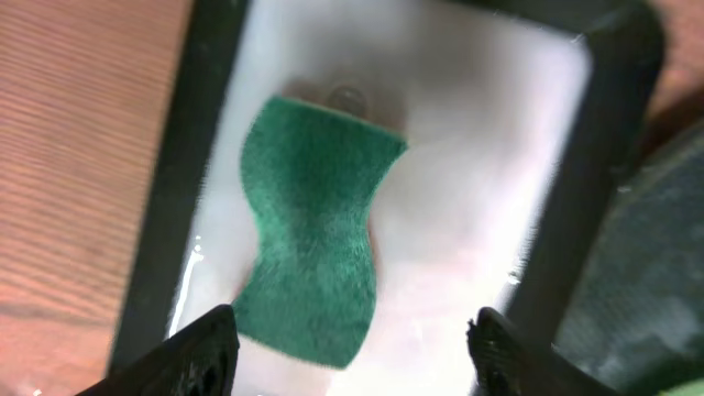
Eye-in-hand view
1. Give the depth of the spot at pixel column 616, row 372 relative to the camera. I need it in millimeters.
197 mm
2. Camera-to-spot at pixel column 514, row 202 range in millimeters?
185 mm
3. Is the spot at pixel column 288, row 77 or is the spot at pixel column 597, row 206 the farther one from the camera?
the spot at pixel column 288, row 77
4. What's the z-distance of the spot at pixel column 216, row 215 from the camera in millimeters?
186 mm
